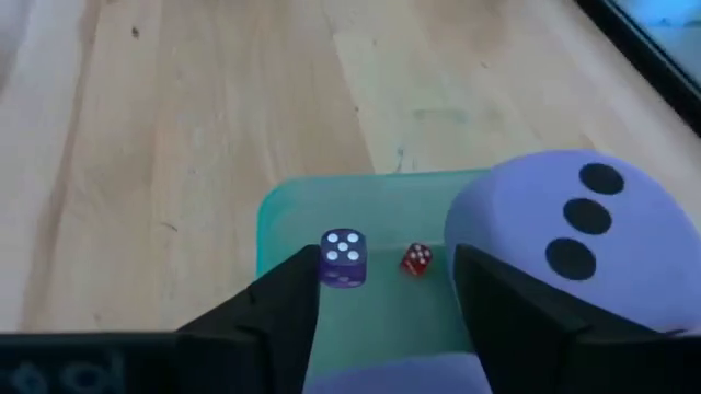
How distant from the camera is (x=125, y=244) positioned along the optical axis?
0.619ft

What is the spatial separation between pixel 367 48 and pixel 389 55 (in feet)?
0.063

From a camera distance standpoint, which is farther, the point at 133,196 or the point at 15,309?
the point at 133,196

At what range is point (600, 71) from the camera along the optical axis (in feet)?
1.064

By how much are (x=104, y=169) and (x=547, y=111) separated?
321mm

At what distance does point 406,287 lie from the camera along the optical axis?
196 mm

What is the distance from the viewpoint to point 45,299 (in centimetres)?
17.0

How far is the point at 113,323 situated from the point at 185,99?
0.494ft

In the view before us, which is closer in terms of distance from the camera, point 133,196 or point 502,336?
point 502,336

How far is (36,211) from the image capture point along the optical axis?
19.2 cm

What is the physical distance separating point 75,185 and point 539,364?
241 mm

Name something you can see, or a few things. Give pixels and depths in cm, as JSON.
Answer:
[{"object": "flat translucent teal tray", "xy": [296, 208], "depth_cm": 21.3}, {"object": "small translucent purple die", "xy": [343, 258], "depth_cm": 10.0}, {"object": "tiny red die", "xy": [415, 259], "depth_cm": 20.3}]

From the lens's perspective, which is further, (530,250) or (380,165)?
(380,165)

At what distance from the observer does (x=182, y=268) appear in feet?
0.611

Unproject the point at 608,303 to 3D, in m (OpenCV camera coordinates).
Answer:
(0.081, 0.034, 0.111)

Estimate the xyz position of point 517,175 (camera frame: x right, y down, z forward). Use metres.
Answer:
(0.068, -0.009, 0.145)

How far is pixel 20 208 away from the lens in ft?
0.628

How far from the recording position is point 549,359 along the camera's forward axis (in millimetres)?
62
